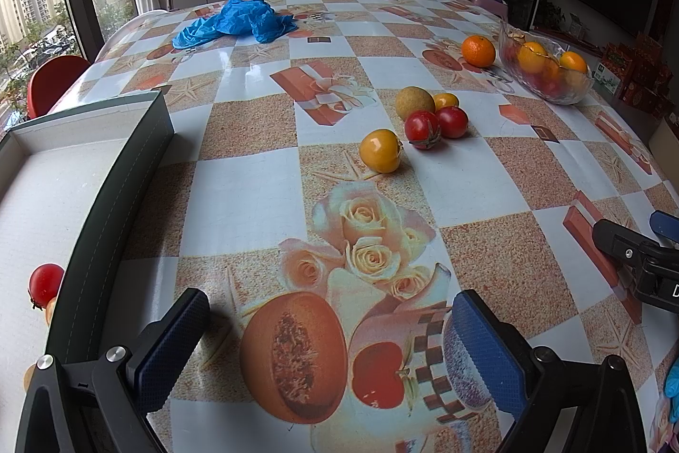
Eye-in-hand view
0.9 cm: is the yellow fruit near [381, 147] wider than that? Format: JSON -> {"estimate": true}
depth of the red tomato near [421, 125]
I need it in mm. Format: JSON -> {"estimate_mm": 158}
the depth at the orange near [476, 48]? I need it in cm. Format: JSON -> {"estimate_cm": 24.6}
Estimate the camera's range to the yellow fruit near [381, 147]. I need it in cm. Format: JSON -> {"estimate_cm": 14.5}
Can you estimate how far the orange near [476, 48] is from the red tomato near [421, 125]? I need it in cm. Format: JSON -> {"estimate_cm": 17.9}
